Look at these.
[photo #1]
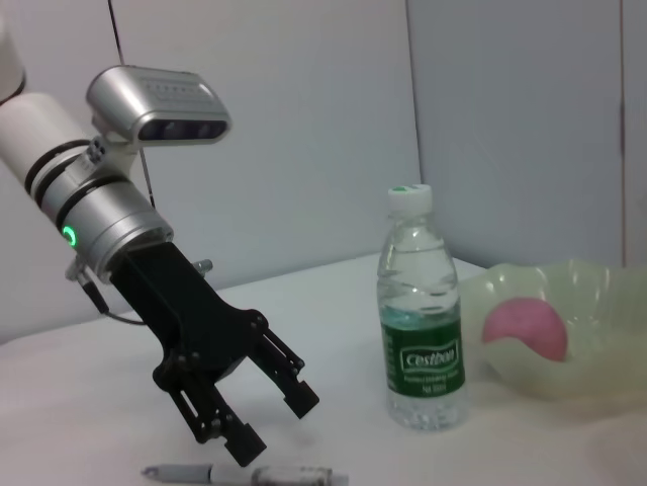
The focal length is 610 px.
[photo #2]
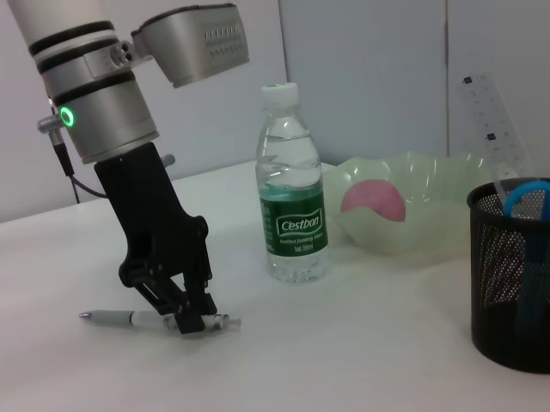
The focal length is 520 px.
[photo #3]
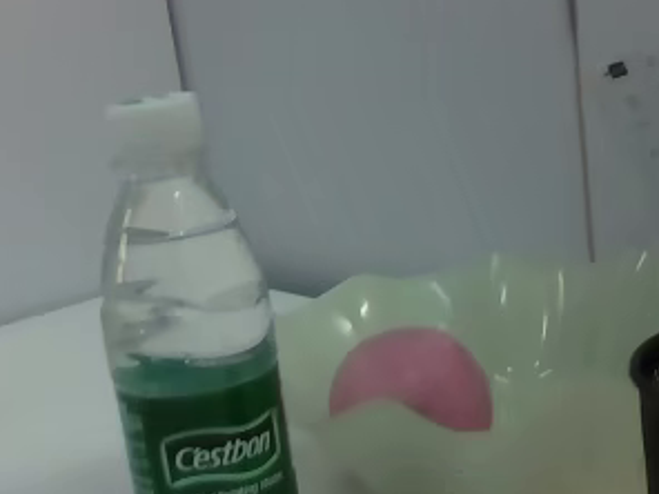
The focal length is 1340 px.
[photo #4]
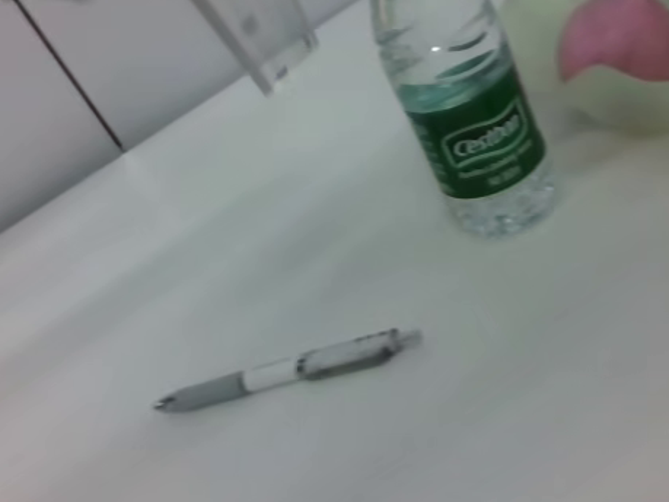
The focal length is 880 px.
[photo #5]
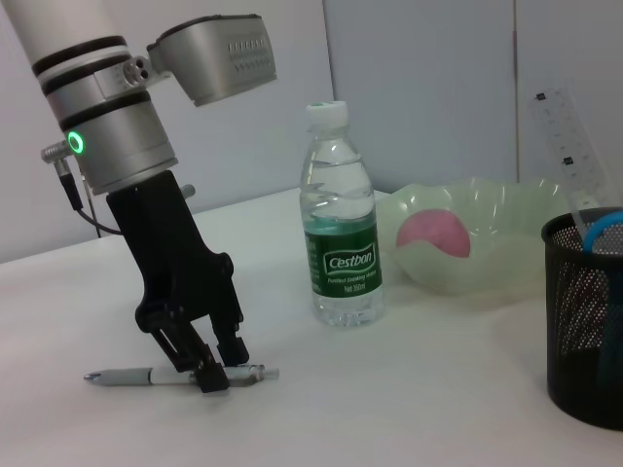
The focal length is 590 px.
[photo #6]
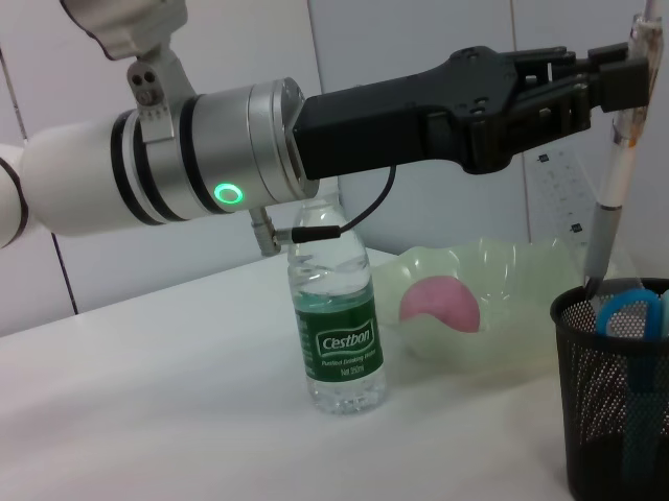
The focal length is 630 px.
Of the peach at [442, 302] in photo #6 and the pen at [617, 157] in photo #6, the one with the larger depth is the peach.
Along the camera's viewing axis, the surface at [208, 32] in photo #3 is 36.5 inches out.
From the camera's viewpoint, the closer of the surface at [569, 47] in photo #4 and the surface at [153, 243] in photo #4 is the surface at [569, 47] in photo #4.
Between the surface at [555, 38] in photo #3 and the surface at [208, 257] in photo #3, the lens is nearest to the surface at [208, 257] in photo #3.
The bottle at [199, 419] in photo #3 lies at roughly 17.7 inches from the camera.
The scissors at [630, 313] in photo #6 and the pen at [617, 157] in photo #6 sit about 3.0 inches from each other.
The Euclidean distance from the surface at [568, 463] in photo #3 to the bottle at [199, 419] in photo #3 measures 5.8 inches.
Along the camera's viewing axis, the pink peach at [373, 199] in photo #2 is 20.9 inches out.
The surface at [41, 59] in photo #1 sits 28.8 inches from the camera.
